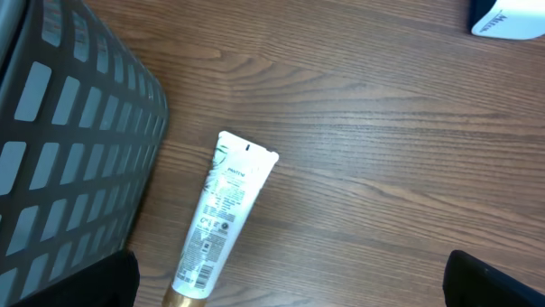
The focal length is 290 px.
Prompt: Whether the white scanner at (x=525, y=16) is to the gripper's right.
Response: Yep

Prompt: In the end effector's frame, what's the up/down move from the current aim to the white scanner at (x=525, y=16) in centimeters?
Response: up by 7.6

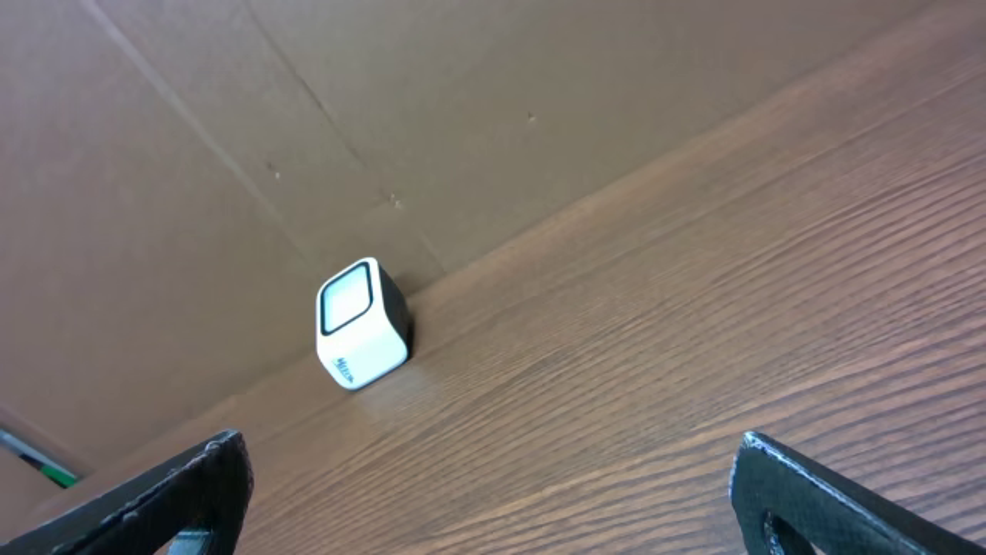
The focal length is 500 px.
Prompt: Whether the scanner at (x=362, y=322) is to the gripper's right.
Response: Nope

